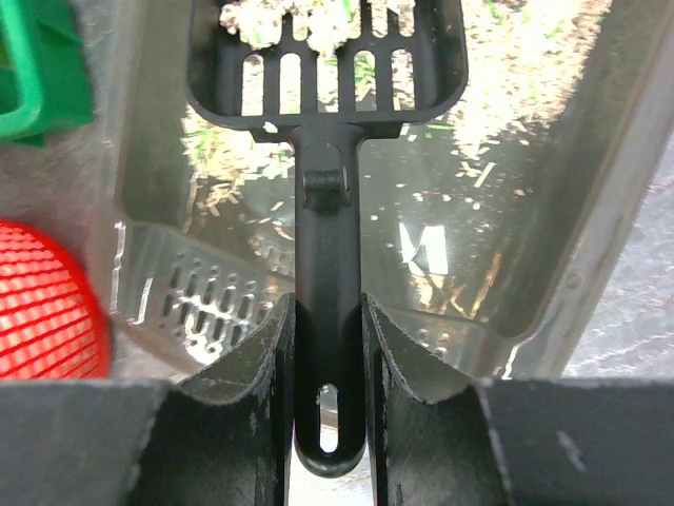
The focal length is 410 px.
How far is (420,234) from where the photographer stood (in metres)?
0.262

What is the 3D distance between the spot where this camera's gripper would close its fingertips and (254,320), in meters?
0.076

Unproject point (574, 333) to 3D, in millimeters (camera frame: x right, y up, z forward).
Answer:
(107, -36, 183)

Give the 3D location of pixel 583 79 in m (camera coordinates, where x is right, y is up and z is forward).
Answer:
(0.143, 0.100, 0.234)

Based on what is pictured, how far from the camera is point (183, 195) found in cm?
27.7

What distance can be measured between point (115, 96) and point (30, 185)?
6.50 inches

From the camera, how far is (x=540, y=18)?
23.4 centimetres

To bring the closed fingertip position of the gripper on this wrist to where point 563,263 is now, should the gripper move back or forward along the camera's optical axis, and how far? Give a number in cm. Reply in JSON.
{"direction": "forward", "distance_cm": 2.5}

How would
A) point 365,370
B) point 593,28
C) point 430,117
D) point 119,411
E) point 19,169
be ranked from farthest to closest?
point 19,169, point 593,28, point 430,117, point 365,370, point 119,411

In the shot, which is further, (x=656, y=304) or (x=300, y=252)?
(x=656, y=304)

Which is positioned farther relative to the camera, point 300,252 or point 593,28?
point 593,28

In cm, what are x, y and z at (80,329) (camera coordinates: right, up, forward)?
(-16.2, -4.8, 26.0)

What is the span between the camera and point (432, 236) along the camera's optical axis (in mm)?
261

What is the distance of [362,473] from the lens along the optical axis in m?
0.293

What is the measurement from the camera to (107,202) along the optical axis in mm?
201

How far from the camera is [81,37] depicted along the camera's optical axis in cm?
27.9

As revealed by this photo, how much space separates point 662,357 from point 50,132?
0.433 meters

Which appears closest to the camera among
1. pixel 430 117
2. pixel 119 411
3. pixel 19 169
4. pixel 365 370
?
pixel 119 411

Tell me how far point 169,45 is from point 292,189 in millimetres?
106

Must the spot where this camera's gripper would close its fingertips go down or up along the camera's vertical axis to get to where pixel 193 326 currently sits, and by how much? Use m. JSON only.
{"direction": "down", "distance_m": 0.020}

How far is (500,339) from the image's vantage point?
7.41 inches

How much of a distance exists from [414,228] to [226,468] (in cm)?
22.0

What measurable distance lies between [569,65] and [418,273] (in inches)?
5.87

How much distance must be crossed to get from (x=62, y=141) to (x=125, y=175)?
134 millimetres

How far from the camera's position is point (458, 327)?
0.659 feet

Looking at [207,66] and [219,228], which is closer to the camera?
[207,66]

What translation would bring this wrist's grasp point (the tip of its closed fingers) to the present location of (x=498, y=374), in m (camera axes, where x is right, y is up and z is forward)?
(0.077, -0.037, 0.038)
